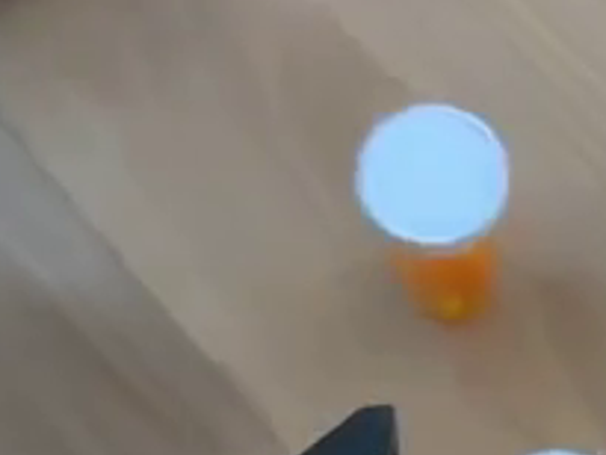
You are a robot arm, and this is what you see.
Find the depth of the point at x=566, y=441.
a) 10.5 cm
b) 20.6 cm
b) 20.6 cm
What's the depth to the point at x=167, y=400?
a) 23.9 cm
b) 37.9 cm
b) 37.9 cm
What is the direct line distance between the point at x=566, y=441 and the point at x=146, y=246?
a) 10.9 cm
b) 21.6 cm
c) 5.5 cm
a) 10.9 cm
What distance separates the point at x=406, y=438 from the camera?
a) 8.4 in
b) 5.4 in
a) 8.4 in
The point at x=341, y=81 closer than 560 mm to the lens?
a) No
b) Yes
b) Yes
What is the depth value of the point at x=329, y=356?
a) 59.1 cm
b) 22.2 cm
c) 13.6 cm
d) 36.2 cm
b) 22.2 cm
